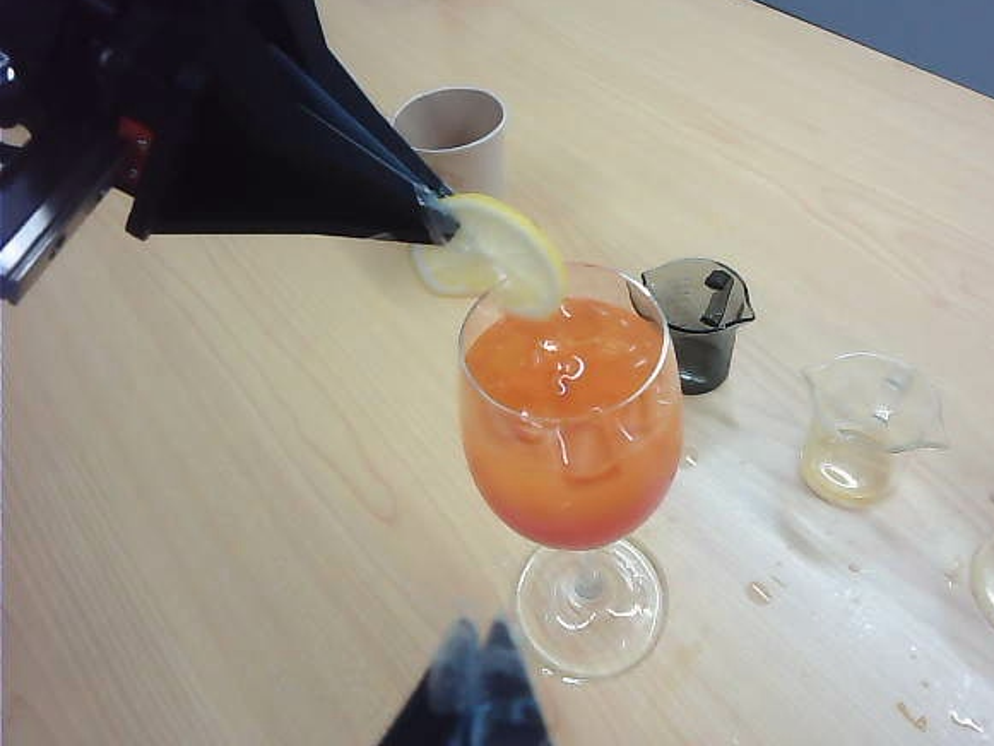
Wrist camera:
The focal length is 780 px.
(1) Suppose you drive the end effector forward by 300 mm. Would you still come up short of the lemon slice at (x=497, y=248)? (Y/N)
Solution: N
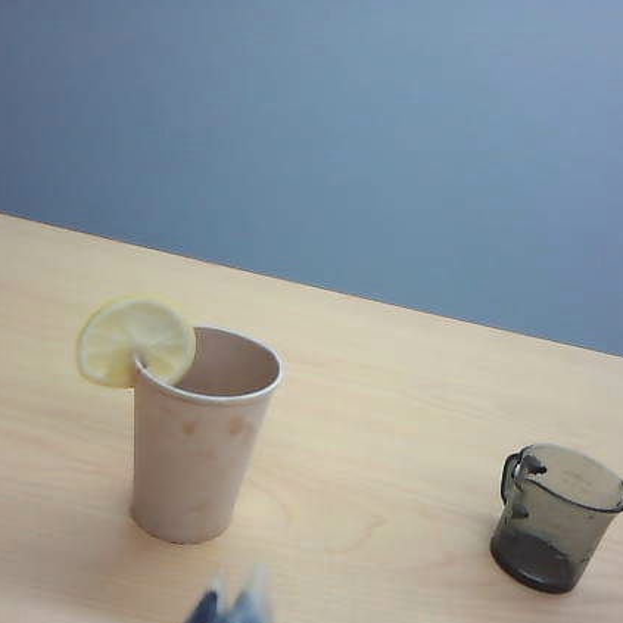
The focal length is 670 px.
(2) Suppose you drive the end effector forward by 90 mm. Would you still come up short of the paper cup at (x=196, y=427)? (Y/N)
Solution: Y
